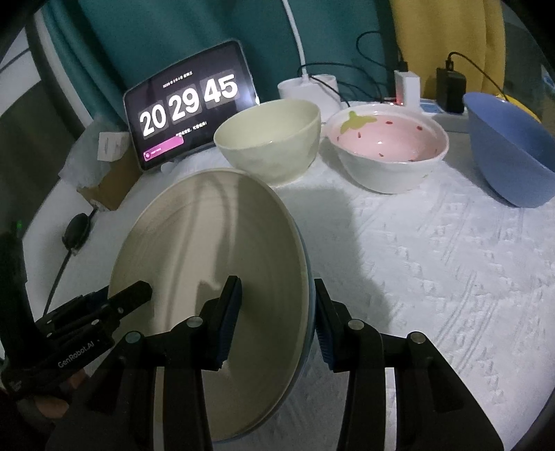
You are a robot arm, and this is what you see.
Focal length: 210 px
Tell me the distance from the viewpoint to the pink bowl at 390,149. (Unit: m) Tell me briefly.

About 0.209m from the camera.

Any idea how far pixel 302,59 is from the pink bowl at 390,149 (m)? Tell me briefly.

Best guess: 0.187m.

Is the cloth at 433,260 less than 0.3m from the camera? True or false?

true

